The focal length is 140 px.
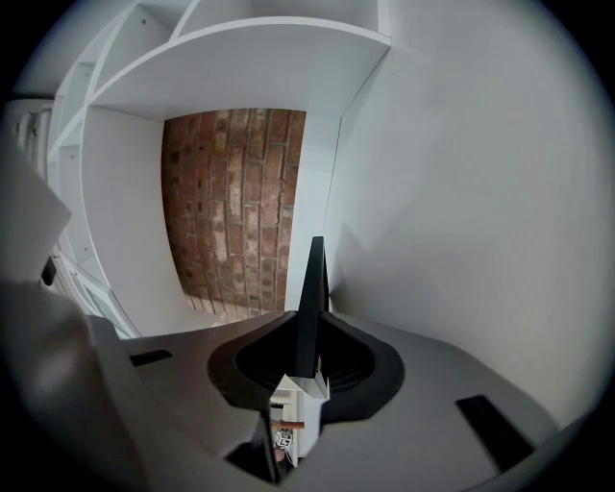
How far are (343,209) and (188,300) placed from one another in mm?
785

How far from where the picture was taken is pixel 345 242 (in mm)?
201

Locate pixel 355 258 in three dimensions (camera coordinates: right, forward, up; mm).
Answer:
(52, 164, -19)

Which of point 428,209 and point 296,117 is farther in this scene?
point 296,117

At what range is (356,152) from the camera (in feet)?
0.583

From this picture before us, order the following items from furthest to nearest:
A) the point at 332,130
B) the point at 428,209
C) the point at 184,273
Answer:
the point at 184,273
the point at 332,130
the point at 428,209

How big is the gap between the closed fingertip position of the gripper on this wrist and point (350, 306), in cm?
8.0

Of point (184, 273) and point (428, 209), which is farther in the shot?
point (184, 273)

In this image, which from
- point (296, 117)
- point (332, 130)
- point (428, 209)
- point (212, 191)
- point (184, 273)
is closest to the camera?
point (428, 209)

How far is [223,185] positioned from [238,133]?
16.1 cm

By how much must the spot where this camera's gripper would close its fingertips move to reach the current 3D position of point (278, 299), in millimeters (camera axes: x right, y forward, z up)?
(-121, 449, -175)

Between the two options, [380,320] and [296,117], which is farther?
[296,117]

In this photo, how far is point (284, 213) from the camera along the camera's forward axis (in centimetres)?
42.7

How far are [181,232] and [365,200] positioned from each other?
0.597 meters

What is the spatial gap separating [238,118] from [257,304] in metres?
0.659

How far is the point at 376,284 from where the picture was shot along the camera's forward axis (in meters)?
0.115

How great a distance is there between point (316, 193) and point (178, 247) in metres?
0.554

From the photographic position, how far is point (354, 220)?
17.8 cm

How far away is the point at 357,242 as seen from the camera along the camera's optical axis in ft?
0.531

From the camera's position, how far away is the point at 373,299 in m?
0.116

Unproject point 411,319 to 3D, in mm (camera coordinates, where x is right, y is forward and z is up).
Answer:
(61, 70, -46)

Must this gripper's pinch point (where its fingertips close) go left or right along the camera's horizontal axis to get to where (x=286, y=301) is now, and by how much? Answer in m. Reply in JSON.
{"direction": "left", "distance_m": 0.070}

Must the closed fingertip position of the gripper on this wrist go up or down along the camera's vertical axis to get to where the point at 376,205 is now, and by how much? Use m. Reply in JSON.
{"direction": "up", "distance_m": 0.089}

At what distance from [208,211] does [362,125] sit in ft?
1.561

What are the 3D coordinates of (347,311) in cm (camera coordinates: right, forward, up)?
(4.6, 16.5, -8.5)

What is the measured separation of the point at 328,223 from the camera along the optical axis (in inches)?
12.56

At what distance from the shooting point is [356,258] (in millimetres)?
159
